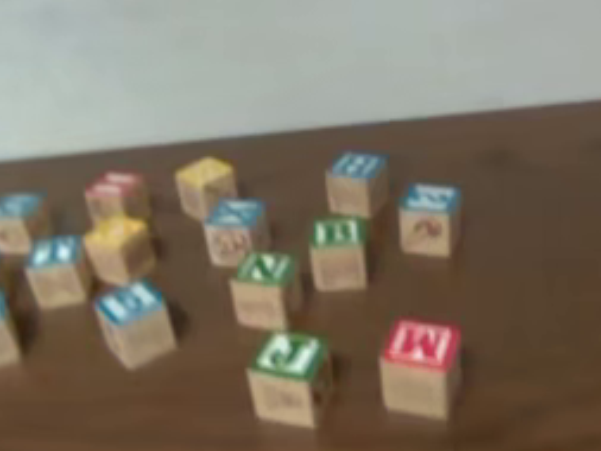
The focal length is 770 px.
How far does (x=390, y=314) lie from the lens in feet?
1.357

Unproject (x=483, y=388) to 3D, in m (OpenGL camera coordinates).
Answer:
(0.084, -0.076, -0.359)

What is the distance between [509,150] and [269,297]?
23.4 cm

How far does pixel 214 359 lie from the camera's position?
401 mm

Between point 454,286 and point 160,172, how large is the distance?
0.863 feet

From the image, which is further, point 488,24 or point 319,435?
point 488,24

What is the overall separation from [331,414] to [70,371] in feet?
0.481

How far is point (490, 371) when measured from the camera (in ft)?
1.208

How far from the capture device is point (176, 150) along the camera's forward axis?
2.032ft

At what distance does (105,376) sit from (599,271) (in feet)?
0.884

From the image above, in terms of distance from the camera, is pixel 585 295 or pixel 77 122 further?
pixel 77 122

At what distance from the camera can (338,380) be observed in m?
0.376

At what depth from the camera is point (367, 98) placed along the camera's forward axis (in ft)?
1.999

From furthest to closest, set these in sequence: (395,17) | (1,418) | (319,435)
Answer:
(395,17) → (1,418) → (319,435)

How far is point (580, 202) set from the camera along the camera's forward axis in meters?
0.479

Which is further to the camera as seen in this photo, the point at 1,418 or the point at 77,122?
the point at 77,122

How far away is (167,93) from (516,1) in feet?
0.891

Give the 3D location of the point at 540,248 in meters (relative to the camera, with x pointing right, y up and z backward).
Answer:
(0.137, -0.013, -0.446)

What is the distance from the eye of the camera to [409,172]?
1.770 ft

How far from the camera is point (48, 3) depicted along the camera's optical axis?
57.5 cm

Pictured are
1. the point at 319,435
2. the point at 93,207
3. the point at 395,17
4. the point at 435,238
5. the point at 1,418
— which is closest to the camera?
the point at 319,435

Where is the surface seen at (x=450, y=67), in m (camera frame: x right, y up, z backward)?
(0.113, 0.120, -0.594)
